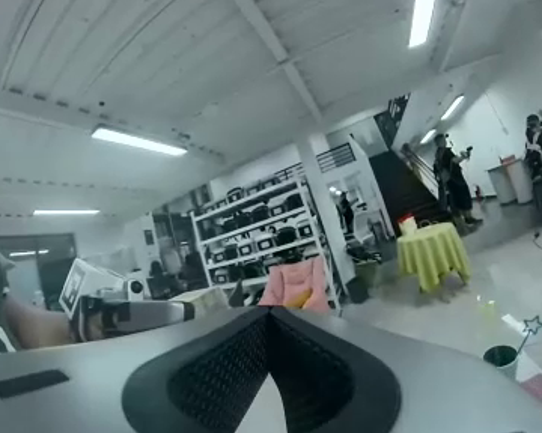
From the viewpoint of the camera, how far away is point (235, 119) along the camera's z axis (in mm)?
2910

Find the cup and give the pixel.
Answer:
(499, 360)

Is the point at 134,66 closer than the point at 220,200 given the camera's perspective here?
Yes

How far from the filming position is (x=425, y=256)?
188.5 cm

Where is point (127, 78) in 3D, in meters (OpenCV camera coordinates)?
(-1.296, -1.192, 1.630)

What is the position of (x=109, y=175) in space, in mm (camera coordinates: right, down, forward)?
(-2634, -620, 3248)

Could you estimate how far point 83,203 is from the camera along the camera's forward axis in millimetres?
3651

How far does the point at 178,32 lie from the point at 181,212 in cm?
384.0

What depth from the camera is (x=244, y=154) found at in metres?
3.789

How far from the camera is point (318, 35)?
1.738 metres

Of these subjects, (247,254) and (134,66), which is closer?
(134,66)

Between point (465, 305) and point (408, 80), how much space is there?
9.834 feet

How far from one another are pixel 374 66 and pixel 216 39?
202.6cm

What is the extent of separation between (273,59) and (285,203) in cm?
186.7

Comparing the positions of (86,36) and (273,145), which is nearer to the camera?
(86,36)

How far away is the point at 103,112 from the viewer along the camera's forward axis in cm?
189.3

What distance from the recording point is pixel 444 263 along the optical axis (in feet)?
5.862

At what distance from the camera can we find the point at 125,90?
1.762 m
